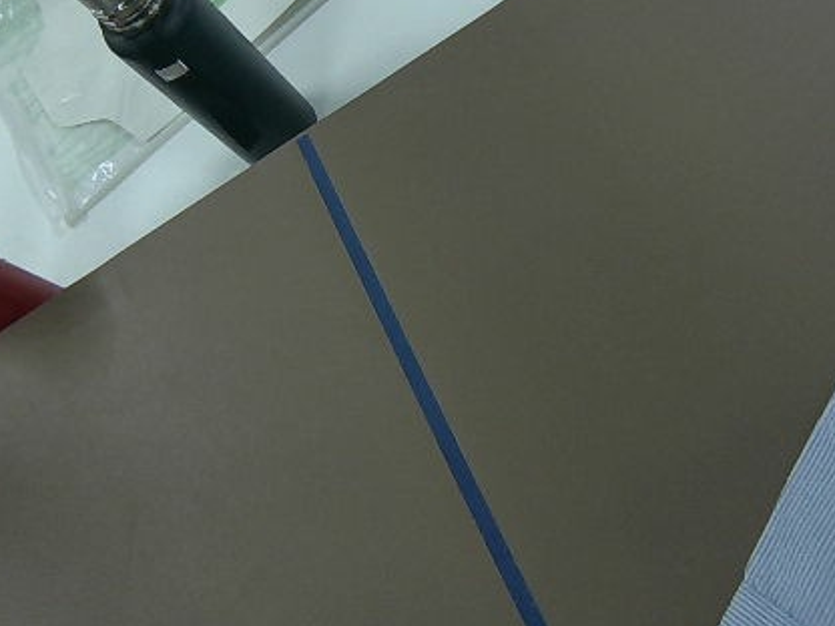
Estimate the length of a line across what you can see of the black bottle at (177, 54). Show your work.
Actual span ≈ 6.7 cm
Opposite edges: (150, 82), (220, 13)
Span in the image = √((220 - 150)² + (82 - 13)²) = 98 px
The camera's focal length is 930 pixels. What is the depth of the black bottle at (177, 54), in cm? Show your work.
Depth = focal length × actual span / span in the image = 930 × 6.7 / 98 = 63.6 cm
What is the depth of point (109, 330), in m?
0.625
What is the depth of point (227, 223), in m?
0.628
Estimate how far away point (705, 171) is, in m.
0.535
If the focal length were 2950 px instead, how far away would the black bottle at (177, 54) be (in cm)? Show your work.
Depth = focal length × actual span / span in the image = 2950 × 6.7 / 98 = 201.7 cm
